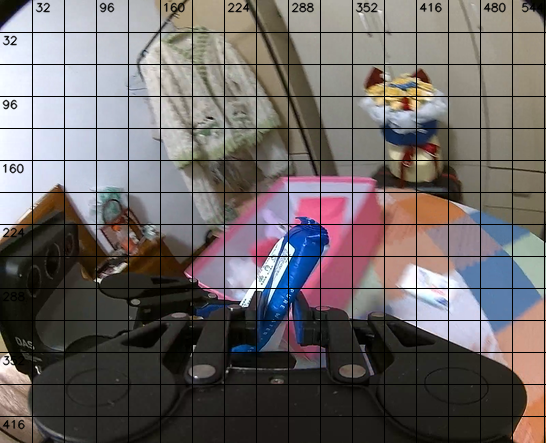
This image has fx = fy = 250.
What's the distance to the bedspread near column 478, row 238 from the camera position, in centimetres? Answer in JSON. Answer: {"result_cm": 35.5}
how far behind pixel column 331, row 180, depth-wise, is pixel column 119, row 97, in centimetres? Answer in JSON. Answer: {"result_cm": 68.3}
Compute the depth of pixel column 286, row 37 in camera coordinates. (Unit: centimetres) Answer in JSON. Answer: {"result_cm": 98.8}
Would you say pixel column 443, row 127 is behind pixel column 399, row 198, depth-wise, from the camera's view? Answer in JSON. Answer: {"result": true}
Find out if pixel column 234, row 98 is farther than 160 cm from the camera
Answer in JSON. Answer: {"result": false}
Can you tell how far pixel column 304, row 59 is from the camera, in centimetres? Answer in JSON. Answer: {"result_cm": 84.9}
